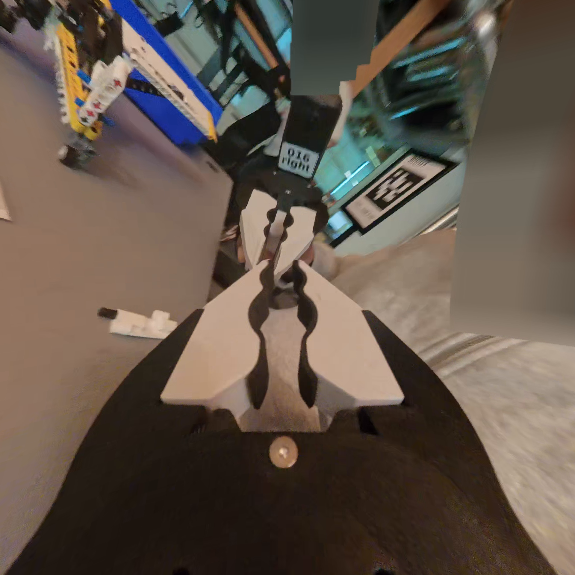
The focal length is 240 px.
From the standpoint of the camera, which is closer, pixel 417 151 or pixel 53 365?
pixel 53 365

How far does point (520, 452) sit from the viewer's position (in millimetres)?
134

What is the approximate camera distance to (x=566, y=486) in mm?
119

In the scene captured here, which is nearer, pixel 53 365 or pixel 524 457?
pixel 53 365

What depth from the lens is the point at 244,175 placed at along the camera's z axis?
7.323ft

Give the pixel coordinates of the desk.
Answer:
(109, 249)

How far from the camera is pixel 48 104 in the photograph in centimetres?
22.7

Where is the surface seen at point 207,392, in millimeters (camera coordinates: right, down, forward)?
(-22, 29, 66)

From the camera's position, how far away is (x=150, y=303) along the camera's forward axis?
174mm

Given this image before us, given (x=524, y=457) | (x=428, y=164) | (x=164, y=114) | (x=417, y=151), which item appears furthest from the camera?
(x=417, y=151)

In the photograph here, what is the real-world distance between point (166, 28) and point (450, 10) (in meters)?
3.291

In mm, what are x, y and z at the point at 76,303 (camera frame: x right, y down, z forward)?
(-117, 9, 133)

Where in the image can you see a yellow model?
[84,84]

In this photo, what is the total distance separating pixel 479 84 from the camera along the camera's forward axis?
6.721 ft

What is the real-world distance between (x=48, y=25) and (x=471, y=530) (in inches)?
15.64

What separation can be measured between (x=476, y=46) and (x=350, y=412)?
9.503 feet

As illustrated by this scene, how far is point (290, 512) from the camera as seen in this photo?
42mm

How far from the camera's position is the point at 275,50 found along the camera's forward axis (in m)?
1.345

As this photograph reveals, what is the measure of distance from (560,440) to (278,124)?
2346 millimetres
